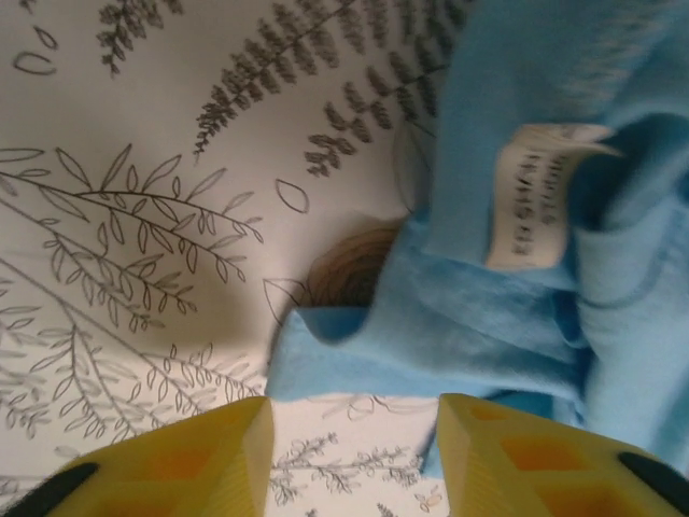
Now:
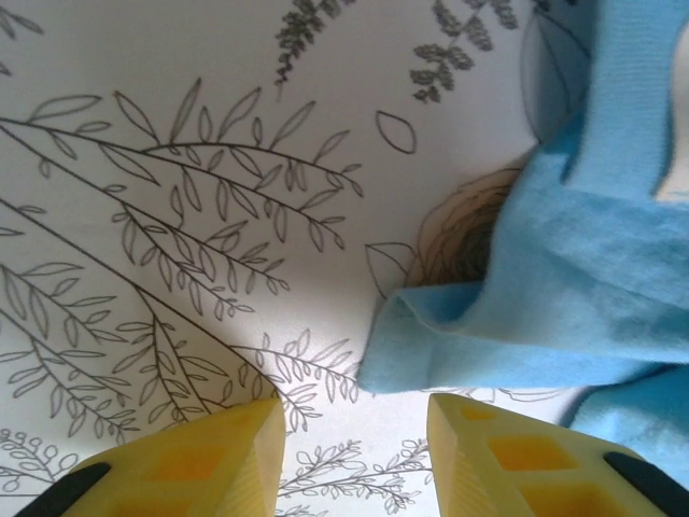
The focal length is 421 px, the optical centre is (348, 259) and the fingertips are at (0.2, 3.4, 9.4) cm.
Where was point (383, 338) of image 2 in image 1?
[284, 350]
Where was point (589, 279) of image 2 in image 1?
[451, 321]
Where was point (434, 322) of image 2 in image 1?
[326, 339]
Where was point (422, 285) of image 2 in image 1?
[316, 307]
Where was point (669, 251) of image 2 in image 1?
[513, 302]
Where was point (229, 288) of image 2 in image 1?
[144, 306]
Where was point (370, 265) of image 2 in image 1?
[267, 295]
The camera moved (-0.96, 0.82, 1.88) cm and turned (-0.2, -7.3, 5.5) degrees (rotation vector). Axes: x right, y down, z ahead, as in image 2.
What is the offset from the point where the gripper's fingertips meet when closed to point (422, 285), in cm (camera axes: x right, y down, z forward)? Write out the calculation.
In image 1: (316, 307)
Lens distortion: small
Without the rotation = (316, 307) rotated by (0.2, 7.3, -5.5) degrees = (374, 306)
Parallax in x = 374 - 422 = -48 px
Pixels from centre = 374 - 348 = 26 px
Depth = (focal length × move right - pixels from centre × move ahead) / parallax = (421 × (-0.96) - 26 × 1.88) / (-48) = (-404.16 - 48.88) / (-48) = -453.04 / (-48) = 9.4 cm
Right of the camera = (x - centre x) × depth / focal length = (422 - 348) × 9.4 / 421 = 1.7 cm
Down from the camera = (y - centre y) × depth / focal length = (285 - 259) × 9.4 / 421 = 0.6 cm
Offset = (right, down, depth) - fingertips = (1.7, 0.6, 9.4) - (0.2, 3.4, 9.4) = (1.5, -2.8, 0.0) cm
Between the fingers? no
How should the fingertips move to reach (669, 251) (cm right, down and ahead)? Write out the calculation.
In image 1: (513, 302)
Lens distortion: small
Without the rotation = (513, 302) rotated by (0.2, 7.3, -5.5) degrees = (582, 283)
Parallax in x = 582 - 669 = -87 px
Pixels from centre = 582 - 348 = 234 px
Depth = (focal length × move right - pixels from centre × move ahead) / parallax = (421 × (-0.96) - 234 × 1.88) / (-87) = (-404.16 - 439.92) / (-87) = -844.08 / (-87) = 9.7 cm
Right of the camera = (x - centre x) × depth / focal length = (669 - 348) × 9.7 / 421 = 7.4 cm
Down from the camera = (y - centre y) × depth / focal length = (251 - 259) × 9.7 / 421 = -0.2 cm
Offset = (right, down, depth) - fingertips = (7.4, -0.2, 9.7) - (0.2, 3.4, 9.4) = (7.2, -3.6, 0.3) cm
Between the fingers? no
